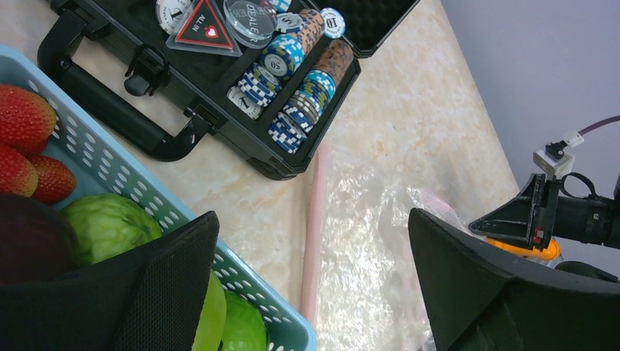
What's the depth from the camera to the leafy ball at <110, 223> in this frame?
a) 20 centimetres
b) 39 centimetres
a
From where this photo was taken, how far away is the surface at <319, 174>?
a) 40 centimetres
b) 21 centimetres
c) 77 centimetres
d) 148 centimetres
a
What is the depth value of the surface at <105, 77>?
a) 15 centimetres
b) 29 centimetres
b
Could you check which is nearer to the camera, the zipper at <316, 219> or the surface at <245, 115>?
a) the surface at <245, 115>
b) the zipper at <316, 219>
a
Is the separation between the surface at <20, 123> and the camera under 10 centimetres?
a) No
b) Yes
a
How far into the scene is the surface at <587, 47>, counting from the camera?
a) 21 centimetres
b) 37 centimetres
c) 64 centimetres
c
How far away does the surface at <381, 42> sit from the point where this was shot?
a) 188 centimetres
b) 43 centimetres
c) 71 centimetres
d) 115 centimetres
b
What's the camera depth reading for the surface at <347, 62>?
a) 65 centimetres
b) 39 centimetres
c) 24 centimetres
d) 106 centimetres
b
